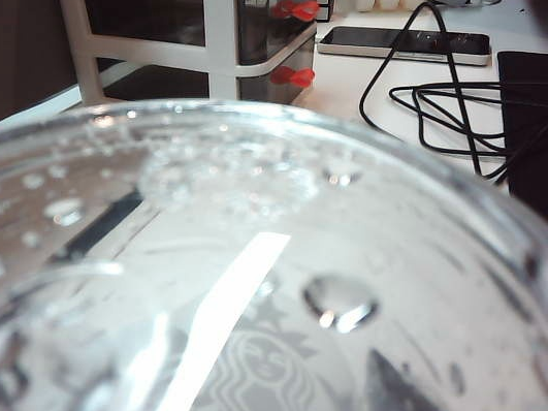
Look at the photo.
Break down the path from the hand to the small three-drawer organizer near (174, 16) into its three gripper-frame parts. In meters, please. Count left and up and forward as positive. (0.027, 0.025, 0.261)
